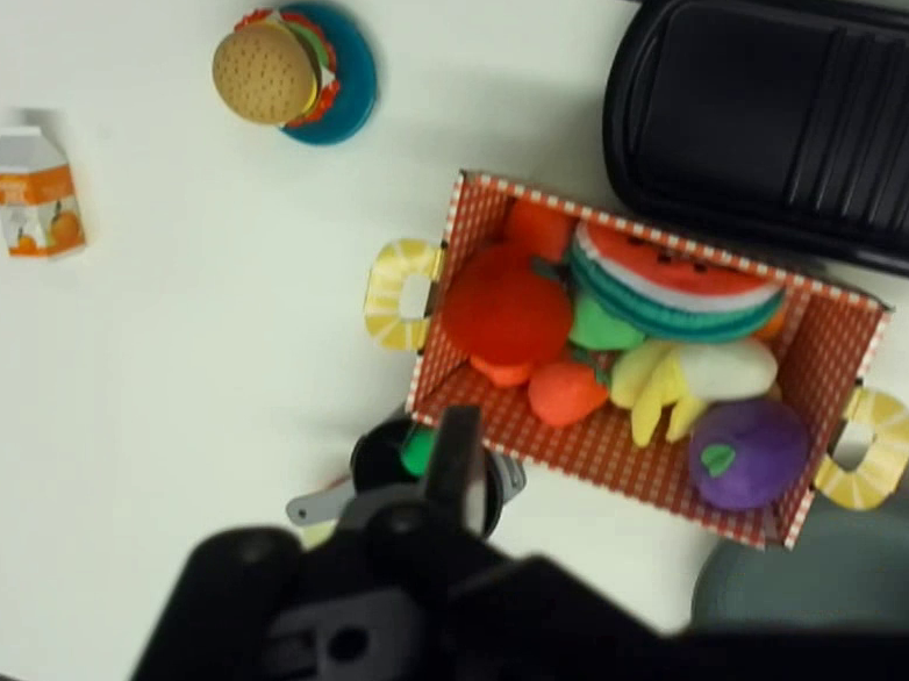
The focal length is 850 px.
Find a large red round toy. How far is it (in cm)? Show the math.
Position in the image: (509, 303)
Opposite edges: (459, 273), (554, 358)
Apparent size = sqrt((554 - 459)**2 + (358 - 273)**2) = 127 px
Real size ~ 8.0 cm
Distance from the camera = focal length * real size / apparent size = 850 * 8.0 / 127 = 53.5 cm
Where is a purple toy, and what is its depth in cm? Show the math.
Position in the image: (751, 454)
Opposite edges: (688, 463), (811, 446)
Apparent size = sqrt((811 - 688)**2 + (463 - 446)**2) = 124 px
Real size ~ 7.7 cm
Distance from the camera = focal length * real size / apparent size = 850 * 7.7 / 124 = 52.8 cm
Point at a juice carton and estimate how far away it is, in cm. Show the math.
Position in the image: (37, 194)
Opposite edges: (19, 128), (49, 256)
Apparent size = sqrt((49 - 19)**2 + (256 - 128)**2) = 131 px
Real size ~ 10.1 cm
Distance from the camera = focal length * real size / apparent size = 850 * 10.1 / 131 = 65.5 cm
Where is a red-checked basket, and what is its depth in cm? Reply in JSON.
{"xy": [599, 468], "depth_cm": 57.3}
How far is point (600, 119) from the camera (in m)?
0.583
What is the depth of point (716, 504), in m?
0.554
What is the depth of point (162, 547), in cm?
83.2
